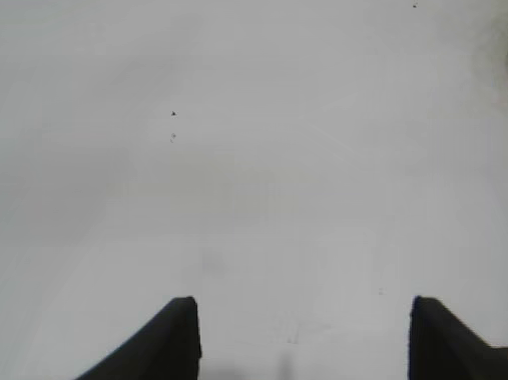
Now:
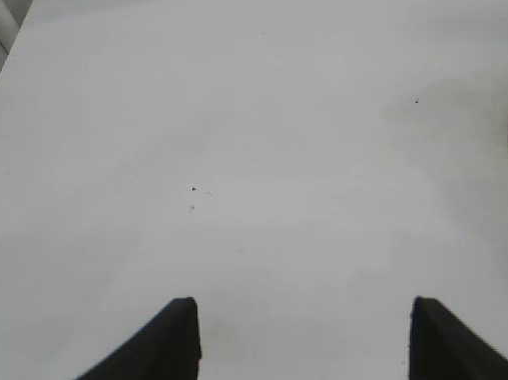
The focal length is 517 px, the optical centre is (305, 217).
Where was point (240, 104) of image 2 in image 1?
[223, 8]
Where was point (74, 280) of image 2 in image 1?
[65, 212]
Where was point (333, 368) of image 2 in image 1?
[317, 300]
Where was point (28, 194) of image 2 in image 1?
[6, 117]
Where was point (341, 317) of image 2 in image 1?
[326, 251]
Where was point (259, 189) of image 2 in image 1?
[245, 113]
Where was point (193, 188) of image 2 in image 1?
[173, 113]
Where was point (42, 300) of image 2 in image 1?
[37, 232]
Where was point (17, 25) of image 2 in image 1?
out of view
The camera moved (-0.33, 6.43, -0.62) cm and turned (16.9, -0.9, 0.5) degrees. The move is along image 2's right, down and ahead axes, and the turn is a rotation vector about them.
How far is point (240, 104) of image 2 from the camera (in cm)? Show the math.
Same point in image 1: (223, 8)
Lens distortion: small
Without the rotation = (223, 8) rotated by (-16.9, 0.9, -0.5) degrees = (236, 172)
Parallax in y = 172 - 104 = 68 px
Pixels from centre = 172 - 217 = -45 px
Depth = (focal length × move down - pixels from centre × move ahead) / parallax = (517 × 6.43 - (-45) × (-0.62)) / 68 = (3324.31 - 27.9) / 68 = 3296.41 / 68 = 48.5 cm
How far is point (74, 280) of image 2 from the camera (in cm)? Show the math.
Same point in image 1: (65, 212)
Lens distortion: small
Without the rotation = (65, 212) rotated by (-16.9, 0.9, -0.5) degrees = (66, 370)
Parallax in y = 370 - 280 = 90 px
Pixels from centre = 370 - 217 = 153 px
Depth = (focal length × move down - pixels from centre × move ahead) / parallax = (517 × 6.43 - 153 × (-0.62)) / 90 = (3324.31 - (-94.86)) / 90 = 3419.17 / 90 = 38.0 cm
